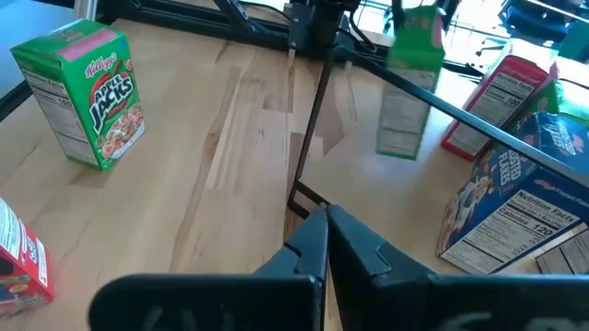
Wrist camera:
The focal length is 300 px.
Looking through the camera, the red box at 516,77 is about 11.5 in away.
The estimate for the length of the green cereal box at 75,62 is 4.9 in.
